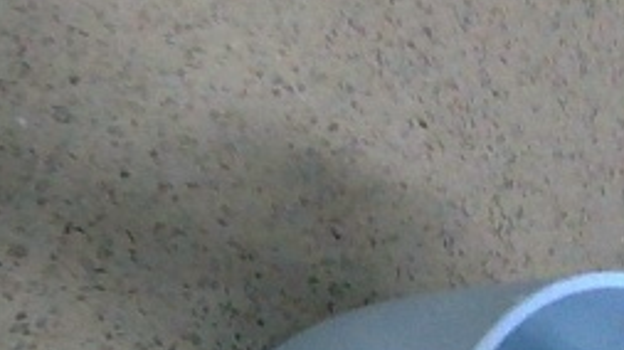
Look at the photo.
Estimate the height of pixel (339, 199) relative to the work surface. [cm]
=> Pixel (339, 199) is 0.0 centimetres above the work surface.
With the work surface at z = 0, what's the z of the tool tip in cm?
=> To bring its tips level with the work surface, the hand must descend 14.4 centimetres.
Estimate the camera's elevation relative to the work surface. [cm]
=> The camera is 23.6 centimetres above the work surface.
